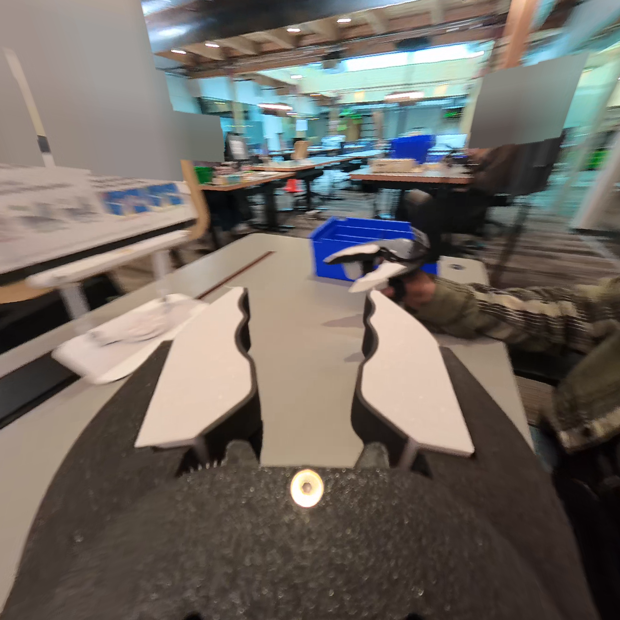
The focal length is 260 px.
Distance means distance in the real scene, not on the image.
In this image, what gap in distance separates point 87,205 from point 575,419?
2.317 ft

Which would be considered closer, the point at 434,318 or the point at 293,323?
the point at 434,318

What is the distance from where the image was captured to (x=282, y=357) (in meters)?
0.414

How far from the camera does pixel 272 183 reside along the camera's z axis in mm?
2982

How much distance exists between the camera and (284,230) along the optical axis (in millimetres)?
3530

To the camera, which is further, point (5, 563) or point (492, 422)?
point (5, 563)

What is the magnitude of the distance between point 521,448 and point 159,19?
6.531m

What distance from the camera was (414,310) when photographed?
443mm

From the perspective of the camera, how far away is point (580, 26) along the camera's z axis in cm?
405.8

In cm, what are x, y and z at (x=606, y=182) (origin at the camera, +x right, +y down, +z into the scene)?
(328.8, -140.9, 288.4)

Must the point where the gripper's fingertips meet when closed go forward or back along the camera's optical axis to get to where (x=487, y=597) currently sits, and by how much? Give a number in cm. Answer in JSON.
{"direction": "back", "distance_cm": 10.5}

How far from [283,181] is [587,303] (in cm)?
324.3

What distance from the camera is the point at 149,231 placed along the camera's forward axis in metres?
0.410

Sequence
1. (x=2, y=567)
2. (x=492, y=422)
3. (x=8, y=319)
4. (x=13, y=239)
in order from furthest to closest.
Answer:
(x=8, y=319) > (x=13, y=239) > (x=2, y=567) > (x=492, y=422)

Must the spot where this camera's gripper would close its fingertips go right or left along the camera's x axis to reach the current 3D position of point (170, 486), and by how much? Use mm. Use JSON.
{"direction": "left", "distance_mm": 25}

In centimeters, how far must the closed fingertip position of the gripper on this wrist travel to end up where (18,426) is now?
42.6

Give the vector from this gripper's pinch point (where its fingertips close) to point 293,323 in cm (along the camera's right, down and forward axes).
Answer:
(-3.0, 3.5, 34.8)

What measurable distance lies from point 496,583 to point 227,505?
0.044 metres

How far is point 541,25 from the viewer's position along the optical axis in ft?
15.192

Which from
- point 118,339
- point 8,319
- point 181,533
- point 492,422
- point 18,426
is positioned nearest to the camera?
point 181,533

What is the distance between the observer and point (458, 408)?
70 millimetres

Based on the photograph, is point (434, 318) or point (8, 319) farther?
point (8, 319)

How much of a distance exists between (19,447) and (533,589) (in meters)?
0.462

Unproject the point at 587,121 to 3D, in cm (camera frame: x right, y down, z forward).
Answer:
(373.1, -253.2, 350.1)

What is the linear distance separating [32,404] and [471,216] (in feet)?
7.449

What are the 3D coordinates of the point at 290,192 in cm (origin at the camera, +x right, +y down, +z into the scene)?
(-38.1, -225.7, 498.7)

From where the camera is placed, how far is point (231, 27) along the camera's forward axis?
12.573 ft
